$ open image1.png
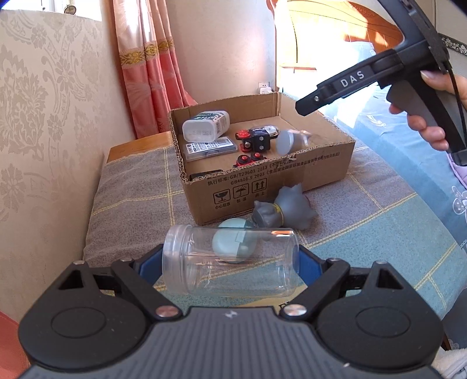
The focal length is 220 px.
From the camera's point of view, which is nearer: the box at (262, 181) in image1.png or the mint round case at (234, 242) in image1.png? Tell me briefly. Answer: The mint round case, by the look of it.
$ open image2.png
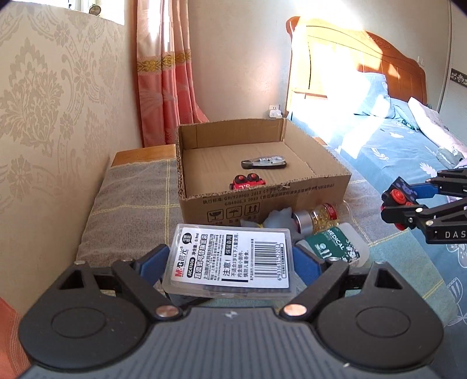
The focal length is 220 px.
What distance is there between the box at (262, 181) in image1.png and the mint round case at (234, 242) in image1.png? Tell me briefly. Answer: Looks like 149 mm.
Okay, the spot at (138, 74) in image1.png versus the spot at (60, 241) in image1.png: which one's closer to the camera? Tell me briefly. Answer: That's the spot at (60, 241) in image1.png.
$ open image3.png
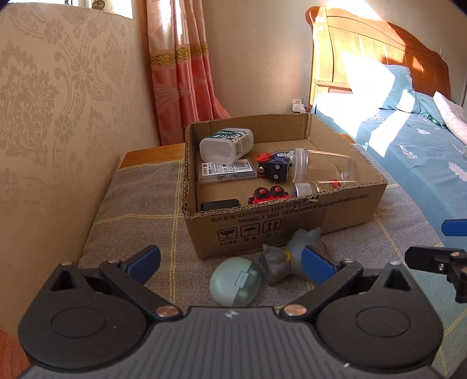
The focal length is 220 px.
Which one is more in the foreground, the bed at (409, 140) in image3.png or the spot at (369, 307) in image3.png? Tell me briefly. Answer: The spot at (369, 307) in image3.png, I think.
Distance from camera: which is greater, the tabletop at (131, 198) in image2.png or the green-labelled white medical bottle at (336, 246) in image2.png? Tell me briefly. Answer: It would be the tabletop.
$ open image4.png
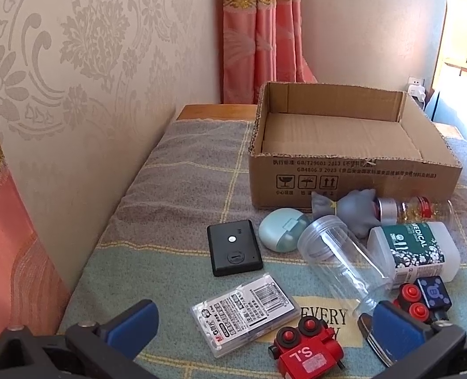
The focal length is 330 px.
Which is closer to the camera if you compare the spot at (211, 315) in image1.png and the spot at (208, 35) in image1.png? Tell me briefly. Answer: The spot at (211, 315) in image1.png is in front.
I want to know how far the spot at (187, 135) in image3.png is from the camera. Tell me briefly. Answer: Its depth is about 346 mm.
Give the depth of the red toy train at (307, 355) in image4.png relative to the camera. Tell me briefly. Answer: 221 mm, roughly.
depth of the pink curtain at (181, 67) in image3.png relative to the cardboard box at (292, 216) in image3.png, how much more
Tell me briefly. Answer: The pink curtain at (181, 67) in image3.png is 481 mm farther back.
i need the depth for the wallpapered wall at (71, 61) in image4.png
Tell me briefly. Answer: Roughly 299 mm.
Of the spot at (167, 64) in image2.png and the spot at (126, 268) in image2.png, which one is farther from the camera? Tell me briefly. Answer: That's the spot at (167, 64) in image2.png.
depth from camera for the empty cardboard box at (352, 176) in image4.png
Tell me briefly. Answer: Somewhere near 346 mm.
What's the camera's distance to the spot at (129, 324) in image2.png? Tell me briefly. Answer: Maybe 49 mm.
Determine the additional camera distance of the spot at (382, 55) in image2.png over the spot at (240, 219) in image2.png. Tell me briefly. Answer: Around 931 mm deeper.
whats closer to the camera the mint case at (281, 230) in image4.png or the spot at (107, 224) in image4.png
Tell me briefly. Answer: The mint case at (281, 230) in image4.png is nearer.
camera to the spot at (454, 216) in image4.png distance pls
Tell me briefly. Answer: I'd estimate 362 mm.
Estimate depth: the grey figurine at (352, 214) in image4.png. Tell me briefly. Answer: Looks like 323 mm.
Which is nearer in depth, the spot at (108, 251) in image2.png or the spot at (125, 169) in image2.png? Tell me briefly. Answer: The nearer one is the spot at (108, 251) in image2.png.
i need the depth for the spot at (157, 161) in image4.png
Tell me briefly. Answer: The spot at (157, 161) in image4.png sits about 486 mm away.
